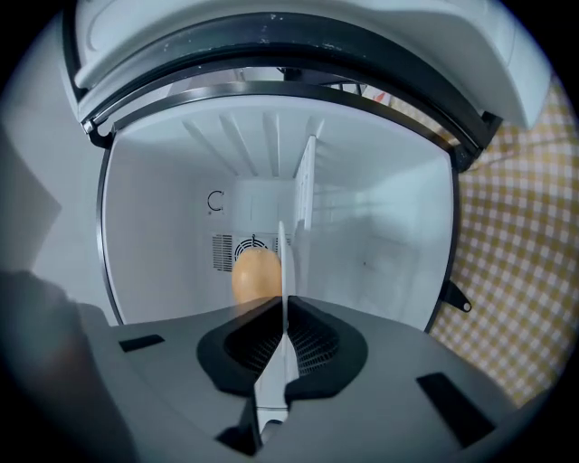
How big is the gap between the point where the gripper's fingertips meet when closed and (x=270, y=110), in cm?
15.2

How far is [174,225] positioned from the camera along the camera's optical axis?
214 millimetres

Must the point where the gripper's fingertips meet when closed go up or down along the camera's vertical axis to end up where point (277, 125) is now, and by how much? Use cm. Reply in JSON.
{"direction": "up", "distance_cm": 15.2}

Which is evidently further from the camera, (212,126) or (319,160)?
(319,160)

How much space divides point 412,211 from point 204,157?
0.319 metres

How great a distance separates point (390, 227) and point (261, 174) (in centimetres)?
25.9

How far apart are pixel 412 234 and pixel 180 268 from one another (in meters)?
0.414

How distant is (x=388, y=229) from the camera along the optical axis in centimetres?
21.3

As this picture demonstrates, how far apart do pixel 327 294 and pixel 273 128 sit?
1.135 feet

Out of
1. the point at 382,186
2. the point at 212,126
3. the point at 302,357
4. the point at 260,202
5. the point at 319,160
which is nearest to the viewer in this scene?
the point at 302,357

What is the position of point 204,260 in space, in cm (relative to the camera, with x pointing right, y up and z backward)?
(-20.5, -7.5, -29.8)

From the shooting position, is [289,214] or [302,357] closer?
[302,357]

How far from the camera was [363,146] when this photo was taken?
5.10 inches

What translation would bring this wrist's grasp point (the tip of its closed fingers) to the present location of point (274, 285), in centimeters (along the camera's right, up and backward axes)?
(-0.7, -0.1, -2.2)

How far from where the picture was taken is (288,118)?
10.1 centimetres

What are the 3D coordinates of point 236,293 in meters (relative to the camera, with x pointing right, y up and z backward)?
(-0.055, -0.067, -0.132)

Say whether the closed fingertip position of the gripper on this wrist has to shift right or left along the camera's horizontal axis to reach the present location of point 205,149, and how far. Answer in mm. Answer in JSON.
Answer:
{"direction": "left", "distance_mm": 101}

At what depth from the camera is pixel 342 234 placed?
305 millimetres

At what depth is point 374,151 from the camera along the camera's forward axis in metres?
0.133

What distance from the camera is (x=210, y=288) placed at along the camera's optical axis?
30.5cm

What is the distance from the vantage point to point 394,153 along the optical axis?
0.126 m

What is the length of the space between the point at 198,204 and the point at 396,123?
0.367 metres

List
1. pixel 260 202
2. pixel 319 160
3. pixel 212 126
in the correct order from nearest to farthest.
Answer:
pixel 212 126
pixel 319 160
pixel 260 202

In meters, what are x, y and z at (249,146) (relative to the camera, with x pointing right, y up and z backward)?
(-0.049, 0.103, -0.151)

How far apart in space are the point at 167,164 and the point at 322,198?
0.301 m

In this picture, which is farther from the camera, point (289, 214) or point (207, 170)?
point (289, 214)

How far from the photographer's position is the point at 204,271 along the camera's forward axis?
0.984 feet
